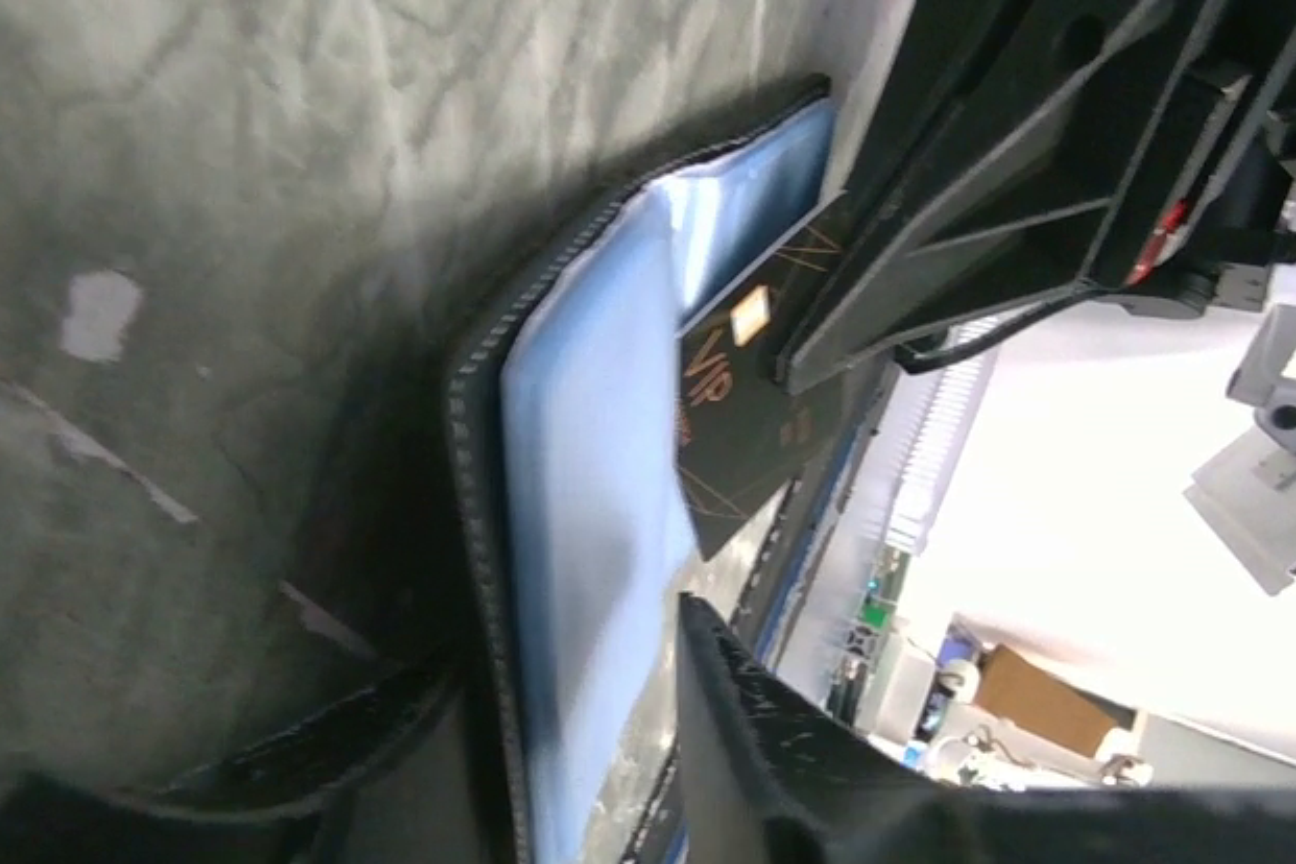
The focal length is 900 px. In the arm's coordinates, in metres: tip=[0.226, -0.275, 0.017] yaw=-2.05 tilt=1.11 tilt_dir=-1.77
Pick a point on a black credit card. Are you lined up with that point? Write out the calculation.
Black credit card: at (746, 397)
Going straight down, the gripper lands at: (525, 586)
Error right in the image: about 0.062 m
Error up in the image: about 0.010 m
Image right, in the arm's axes = (cos(yaw), sin(yaw)) = (cos(-2.05), sin(-2.05)) = (-0.461, -0.887)
Image up, in the arm's axes = (-sin(yaw), cos(yaw)) = (0.887, -0.461)
Move = error right * image right + error up * image up = 0.062 * (-0.461, -0.887) + 0.010 * (0.887, -0.461) = (-0.020, -0.060) m
Target = tip + move = (0.226, -0.275) + (-0.020, -0.060) = (0.206, -0.335) m
Length of the move = sqrt((-0.020)^2 + (-0.060)^2) = 0.063 m
Lined up (within 0.02 m)? 0.063 >= 0.02, so no
